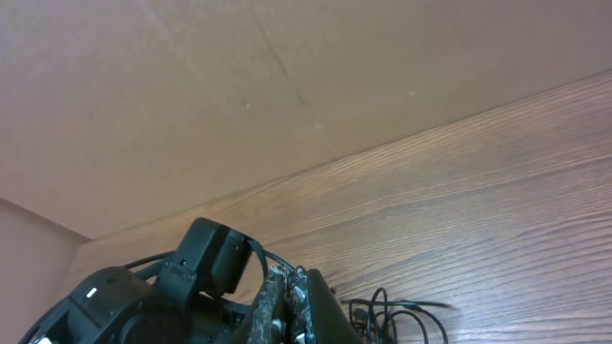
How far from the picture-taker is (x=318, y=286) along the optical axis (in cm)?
8.0

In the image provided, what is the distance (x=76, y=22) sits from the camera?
460mm

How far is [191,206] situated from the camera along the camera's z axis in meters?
0.84

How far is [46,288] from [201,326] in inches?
35.53

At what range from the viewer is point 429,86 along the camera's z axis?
1.880 feet

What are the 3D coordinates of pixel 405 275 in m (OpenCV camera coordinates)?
(0.168, 0.173, 0.507)

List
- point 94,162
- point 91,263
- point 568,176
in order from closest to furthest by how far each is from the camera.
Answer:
point 568,176 → point 94,162 → point 91,263

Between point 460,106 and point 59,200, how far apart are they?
986 mm

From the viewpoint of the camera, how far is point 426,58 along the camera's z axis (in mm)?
528

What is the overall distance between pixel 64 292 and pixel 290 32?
0.96 metres

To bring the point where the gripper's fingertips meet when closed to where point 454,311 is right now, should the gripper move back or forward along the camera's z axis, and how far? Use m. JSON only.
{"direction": "forward", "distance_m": 0.355}

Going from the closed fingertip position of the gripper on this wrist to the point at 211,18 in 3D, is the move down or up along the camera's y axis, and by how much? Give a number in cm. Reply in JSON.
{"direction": "up", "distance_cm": 26.3}

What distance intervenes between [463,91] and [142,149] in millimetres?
667

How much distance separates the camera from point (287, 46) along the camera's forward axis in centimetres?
50.2

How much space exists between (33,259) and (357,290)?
0.92 metres

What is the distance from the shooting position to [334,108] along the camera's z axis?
605mm

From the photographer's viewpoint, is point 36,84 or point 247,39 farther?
point 36,84

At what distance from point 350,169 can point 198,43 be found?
0.39 meters

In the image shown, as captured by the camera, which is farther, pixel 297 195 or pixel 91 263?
pixel 91 263

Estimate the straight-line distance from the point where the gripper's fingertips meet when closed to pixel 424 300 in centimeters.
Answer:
45.5

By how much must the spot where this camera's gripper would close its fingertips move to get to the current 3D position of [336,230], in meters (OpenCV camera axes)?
(0.065, 0.084, 0.517)

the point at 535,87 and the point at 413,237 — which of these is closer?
the point at 413,237

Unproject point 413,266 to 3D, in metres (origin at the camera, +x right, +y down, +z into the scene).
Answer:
(0.182, 0.158, 0.511)

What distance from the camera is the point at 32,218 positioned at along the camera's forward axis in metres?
0.87

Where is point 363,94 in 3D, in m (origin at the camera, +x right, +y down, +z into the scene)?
(0.113, -0.143, 0.581)

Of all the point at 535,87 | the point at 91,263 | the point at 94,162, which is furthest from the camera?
the point at 91,263

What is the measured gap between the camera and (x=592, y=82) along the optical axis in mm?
554
